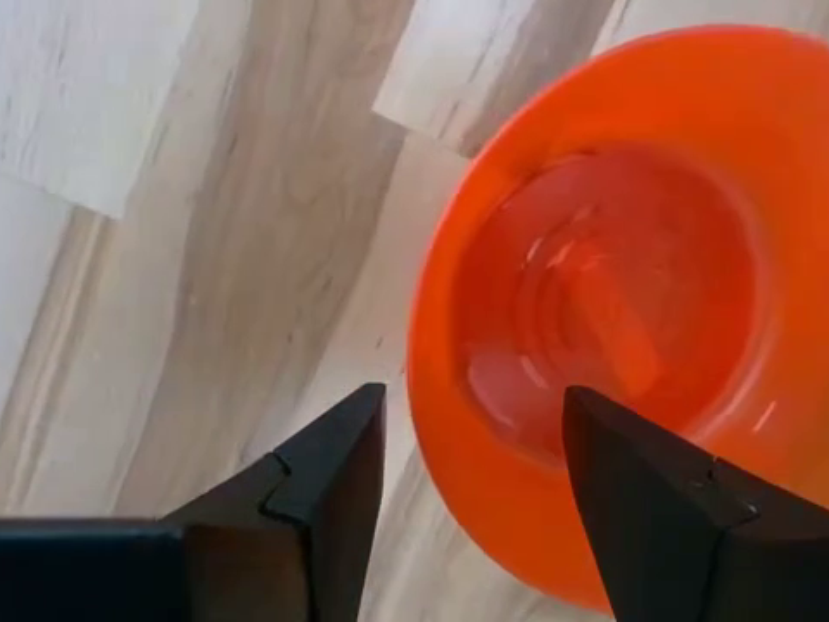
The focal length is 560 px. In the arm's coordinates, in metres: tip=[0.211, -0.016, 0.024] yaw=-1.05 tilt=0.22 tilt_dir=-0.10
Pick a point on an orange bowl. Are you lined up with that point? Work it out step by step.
Orange bowl: at (707, 292)
Spot straight below the gripper: (453, 362)
Error right in the picture ≈ 0.074 m
Error up in the picture ≈ 0.017 m
Picture right, in the arm's axes = (cos(yaw), sin(yaw)) = (cos(-1.05), sin(-1.05)) = (0.498, -0.867)
Picture up, in the arm's axes = (-sin(yaw), cos(yaw)) = (0.867, 0.498)
Move = error right × picture right + error up × picture up = 0.074 × (0.498, -0.867) + 0.017 × (0.867, 0.498) = (0.052, -0.056) m
Target = tip + move = (0.211, -0.016) + (0.052, -0.056) = (0.263, -0.072) m
Length of the move = √(0.052² + (-0.056)²) = 0.076 m
Lined up (within 0.02 m)? 0.076 ≥ 0.02, so no
